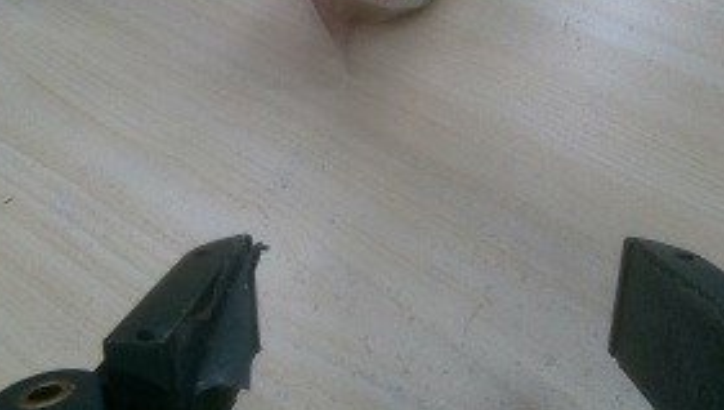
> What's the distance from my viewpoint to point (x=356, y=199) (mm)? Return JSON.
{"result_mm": 157}
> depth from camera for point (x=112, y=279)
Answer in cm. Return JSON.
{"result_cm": 14.7}
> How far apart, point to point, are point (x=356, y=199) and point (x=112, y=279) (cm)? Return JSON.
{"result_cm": 6.8}
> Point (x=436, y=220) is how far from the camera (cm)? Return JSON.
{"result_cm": 15.2}
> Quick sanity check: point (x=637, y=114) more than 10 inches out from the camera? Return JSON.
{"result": false}
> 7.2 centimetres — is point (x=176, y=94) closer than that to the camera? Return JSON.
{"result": false}
